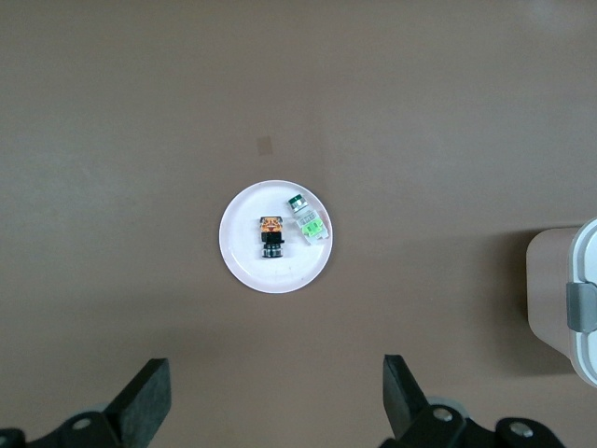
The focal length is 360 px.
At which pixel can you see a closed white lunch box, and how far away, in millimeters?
(560,299), 523 millimeters

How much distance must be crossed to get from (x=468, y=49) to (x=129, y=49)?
0.563 m

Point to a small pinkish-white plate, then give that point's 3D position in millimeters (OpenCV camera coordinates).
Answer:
(273,279), at (-46, 86, 608)

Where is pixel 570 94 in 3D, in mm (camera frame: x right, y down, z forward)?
(460, -228, 612)

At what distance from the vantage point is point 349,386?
2.037ft

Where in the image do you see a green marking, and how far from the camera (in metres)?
(308, 220), 0.579 metres

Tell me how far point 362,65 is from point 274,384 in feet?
1.827

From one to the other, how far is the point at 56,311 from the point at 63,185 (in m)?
0.210

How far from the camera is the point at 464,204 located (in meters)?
0.615

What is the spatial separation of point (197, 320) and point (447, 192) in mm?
475

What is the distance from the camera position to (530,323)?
1.992ft

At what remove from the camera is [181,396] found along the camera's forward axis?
2.004 ft

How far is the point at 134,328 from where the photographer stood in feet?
1.980

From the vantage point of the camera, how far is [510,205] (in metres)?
0.618

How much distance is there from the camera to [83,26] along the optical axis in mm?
581

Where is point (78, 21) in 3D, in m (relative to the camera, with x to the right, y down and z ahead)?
(-0.360, -0.334, 0.580)

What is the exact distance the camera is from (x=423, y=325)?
0.622 meters

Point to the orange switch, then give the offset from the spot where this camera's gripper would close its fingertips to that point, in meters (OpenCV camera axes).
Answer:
(270, 235), offset (-0.038, -0.050, 0.416)
